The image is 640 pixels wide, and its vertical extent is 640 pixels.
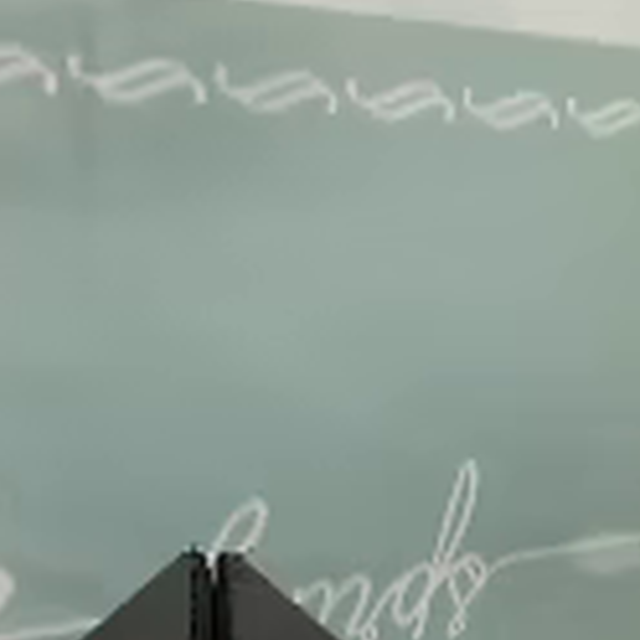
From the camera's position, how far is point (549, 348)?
1.109ft

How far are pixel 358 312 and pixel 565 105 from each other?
84 millimetres

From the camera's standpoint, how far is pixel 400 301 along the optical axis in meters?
0.31

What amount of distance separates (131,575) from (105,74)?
10.9 centimetres

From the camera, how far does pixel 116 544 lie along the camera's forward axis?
10.60 inches

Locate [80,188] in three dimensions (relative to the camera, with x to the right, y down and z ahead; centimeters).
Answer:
(-5.1, -2.8, 26.1)

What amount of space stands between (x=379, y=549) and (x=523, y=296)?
7.7 cm

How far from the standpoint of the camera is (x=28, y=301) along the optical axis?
256 millimetres

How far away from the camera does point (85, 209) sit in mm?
262

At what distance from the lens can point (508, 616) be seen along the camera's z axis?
335 mm

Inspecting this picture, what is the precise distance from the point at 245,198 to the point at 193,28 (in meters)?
0.04

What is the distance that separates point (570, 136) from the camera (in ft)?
1.11

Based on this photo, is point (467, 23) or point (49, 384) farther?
point (467, 23)

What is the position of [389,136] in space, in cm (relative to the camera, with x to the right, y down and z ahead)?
(1.7, -4.4, 30.5)

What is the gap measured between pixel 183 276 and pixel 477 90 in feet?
0.31

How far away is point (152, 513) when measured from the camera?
0.27 meters

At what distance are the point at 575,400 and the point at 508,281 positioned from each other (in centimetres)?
4.1

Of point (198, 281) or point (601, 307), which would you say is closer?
point (198, 281)

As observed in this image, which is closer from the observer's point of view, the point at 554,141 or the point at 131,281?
the point at 131,281

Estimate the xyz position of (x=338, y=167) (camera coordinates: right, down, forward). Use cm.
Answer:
(0.4, -3.6, 29.7)

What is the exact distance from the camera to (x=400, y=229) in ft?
1.01
